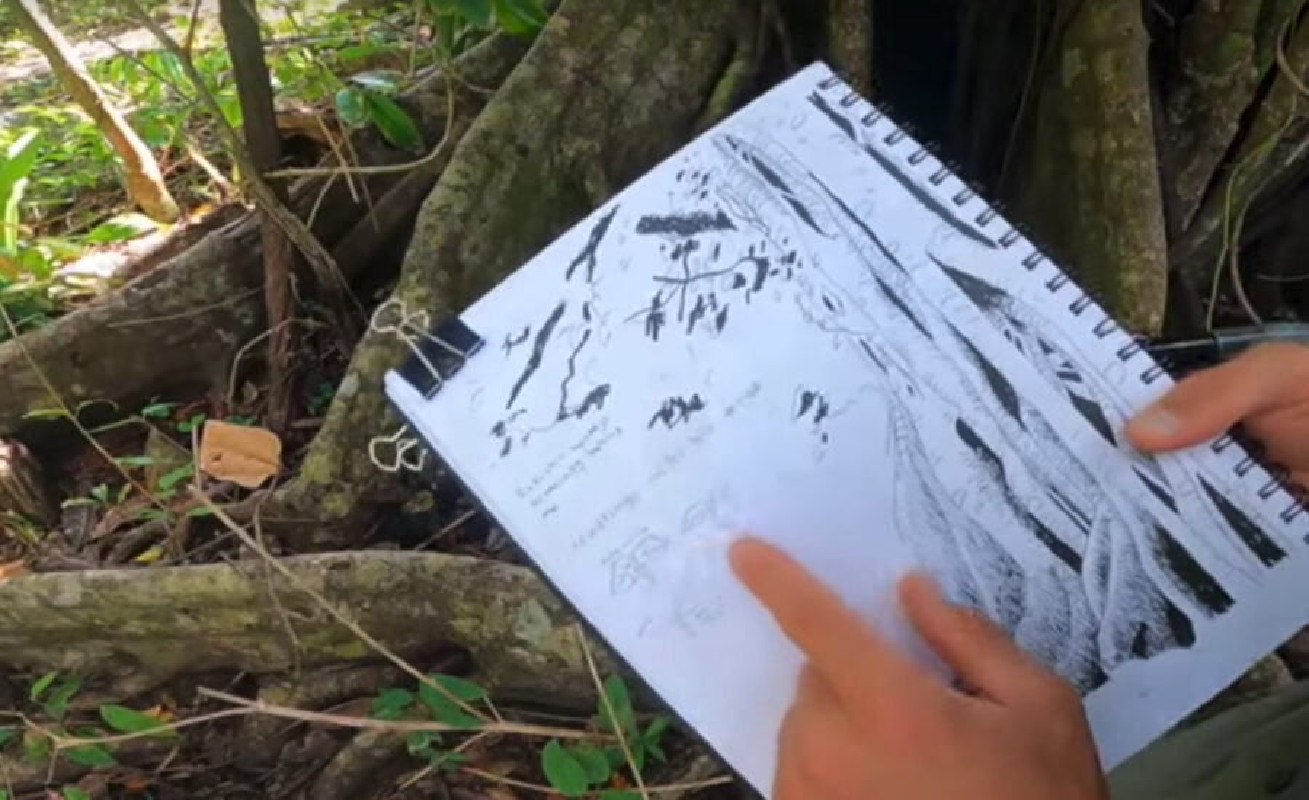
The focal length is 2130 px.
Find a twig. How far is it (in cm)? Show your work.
Pixel: (383, 725)
Endpoints: (197, 690), (589, 736)
Size in the image = √((589 − 197)² + (736 − 690)²) = 395 px
Real size ≈ 21.2 cm
Depth = focal length × real size ÷ size in the image = 2130 × 21.2 ÷ 395 = 114.3 cm
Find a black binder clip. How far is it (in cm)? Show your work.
Pixel: (426, 345)
Endpoints: (377, 309), (460, 368)
Size in the image = √((460 − 377)² + (368 − 309)²) = 102 px
Real size ≈ 4.1 cm
Depth = focal length × real size ÷ size in the image = 2130 × 4.1 ÷ 102 = 85.6 cm
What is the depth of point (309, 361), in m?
1.427
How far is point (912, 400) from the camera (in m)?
0.858
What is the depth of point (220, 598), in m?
1.226
